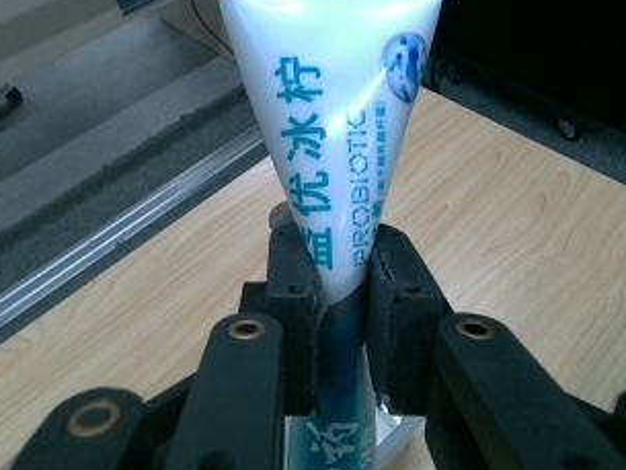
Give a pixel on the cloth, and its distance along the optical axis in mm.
Not in view

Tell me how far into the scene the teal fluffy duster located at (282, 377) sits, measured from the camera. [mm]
Not in this picture

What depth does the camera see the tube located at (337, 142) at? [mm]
Around 78 millimetres

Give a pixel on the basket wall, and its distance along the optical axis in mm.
No basket wall in view

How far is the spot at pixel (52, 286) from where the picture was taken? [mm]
Around 1108 millimetres

